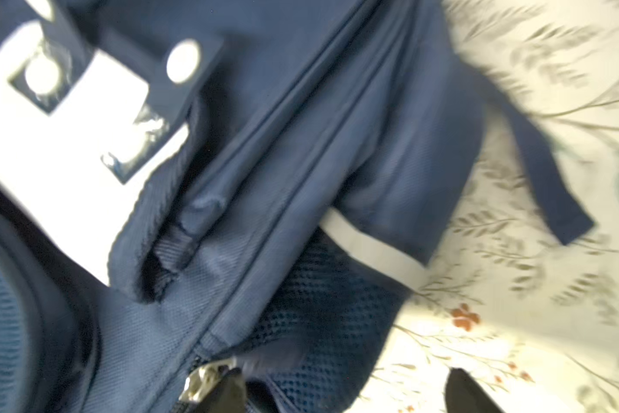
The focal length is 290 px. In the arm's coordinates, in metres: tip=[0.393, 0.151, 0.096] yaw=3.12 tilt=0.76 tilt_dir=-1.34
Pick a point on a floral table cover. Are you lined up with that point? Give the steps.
Floral table cover: pixel (615, 336)
Going straight down, the gripper lands at: (362, 364)
Error right in the image ≈ 0.122 m
Error up in the image ≈ 0.007 m
Image right, in the arm's axes = (cos(yaw), sin(yaw)) = (cos(3.12), sin(3.12)) = (-1.000, 0.022)
Image up, in the arm's axes = (-sin(yaw), cos(yaw)) = (-0.022, -1.000)
Move = error right × image right + error up × image up = 0.122 × (-1.000, 0.022) + 0.007 × (-0.022, -1.000) = (-0.122, -0.004) m
Goal = tip + move = (0.393, 0.151) + (-0.122, -0.004) = (0.271, 0.147) m
Distance to move = √((-0.122)² + (-0.004)²) = 0.122 m
Lined up (within 0.02 m)? 0.122 ≥ 0.02, so no
